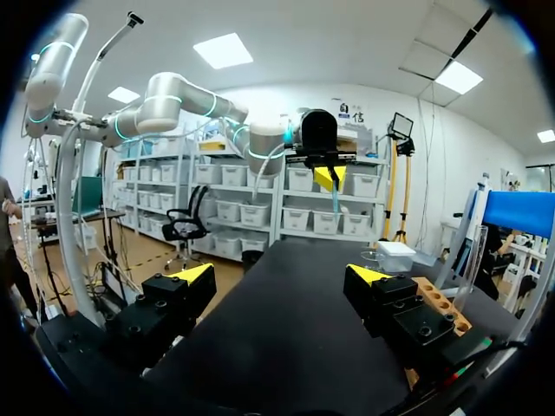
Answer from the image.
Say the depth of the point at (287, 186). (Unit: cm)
198.8cm
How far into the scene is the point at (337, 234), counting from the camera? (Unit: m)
1.842m
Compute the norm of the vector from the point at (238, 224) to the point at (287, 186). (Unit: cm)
69.5cm
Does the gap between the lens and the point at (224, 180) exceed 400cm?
no
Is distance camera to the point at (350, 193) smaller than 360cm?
yes
